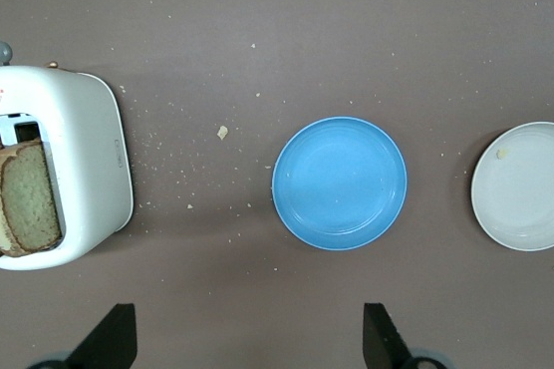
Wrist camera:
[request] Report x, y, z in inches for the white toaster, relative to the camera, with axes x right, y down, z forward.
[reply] (-10.5, -2.5, 15.5)
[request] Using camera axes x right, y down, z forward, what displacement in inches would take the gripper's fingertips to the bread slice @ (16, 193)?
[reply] (-9.2, -1.4, 7.7)
